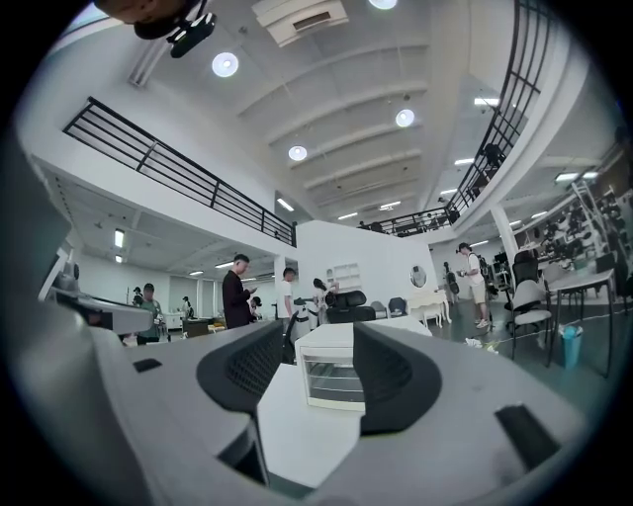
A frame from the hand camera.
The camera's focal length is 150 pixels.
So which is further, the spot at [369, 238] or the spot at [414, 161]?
the spot at [414, 161]
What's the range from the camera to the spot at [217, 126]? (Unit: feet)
9.3 ft
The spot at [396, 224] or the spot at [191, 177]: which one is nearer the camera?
the spot at [191, 177]
